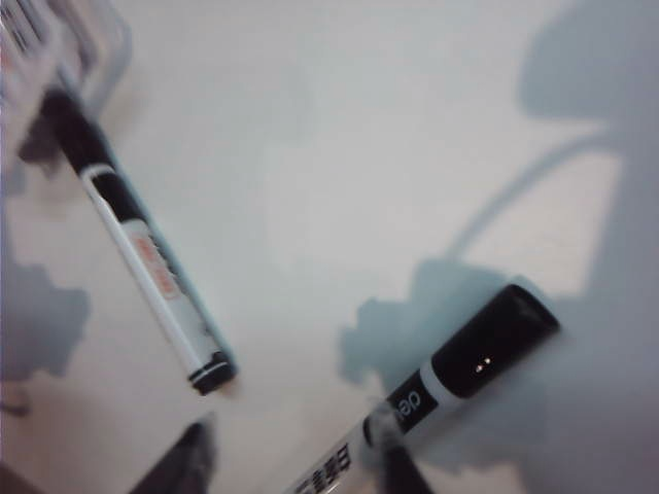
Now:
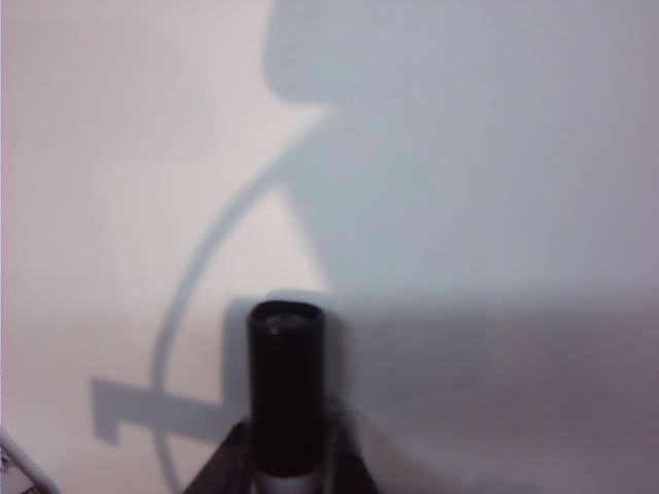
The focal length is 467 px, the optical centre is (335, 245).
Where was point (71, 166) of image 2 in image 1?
[288, 134]
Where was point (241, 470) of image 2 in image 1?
on the gripper
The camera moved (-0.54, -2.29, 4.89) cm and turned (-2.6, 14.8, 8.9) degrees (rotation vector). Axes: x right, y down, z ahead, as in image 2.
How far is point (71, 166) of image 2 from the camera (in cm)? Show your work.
Same point in image 1: (288, 134)
Lens distortion: small
With the camera's turn undone = (288, 134) rotated by (2.6, -14.8, -8.9) degrees = (139, 122)
Parallax in x = 139 - 71 = 68 px
Pixels from centre = 139 - 335 = -196 px
Depth = (focal length * move right - pixels from centre * move ahead) / parallax = (467 * (-0.54) - (-196) * 4.89) / 68 = (-252.18 - (-958.44)) / 68 = 706.26 / 68 = 10.4 cm
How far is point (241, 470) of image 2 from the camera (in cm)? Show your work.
Same point in image 1: it moves with the camera, so can't triangulate
Depth by eye: about 8.2 cm
